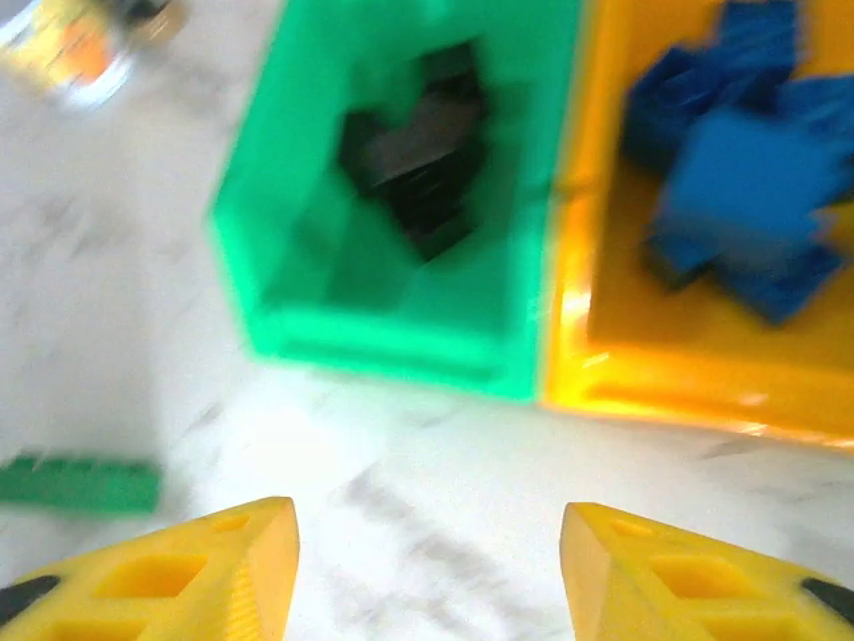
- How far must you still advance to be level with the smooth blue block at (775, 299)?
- 105 mm
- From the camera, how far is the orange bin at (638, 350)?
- 167 mm
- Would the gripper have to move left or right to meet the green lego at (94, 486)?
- left
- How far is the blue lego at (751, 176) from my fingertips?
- 140 mm
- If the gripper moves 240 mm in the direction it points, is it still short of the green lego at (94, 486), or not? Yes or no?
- no
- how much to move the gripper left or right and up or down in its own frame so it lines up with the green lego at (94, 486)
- 142 mm to the left and 81 mm down
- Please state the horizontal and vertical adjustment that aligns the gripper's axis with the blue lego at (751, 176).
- 95 mm to the right and 47 mm up
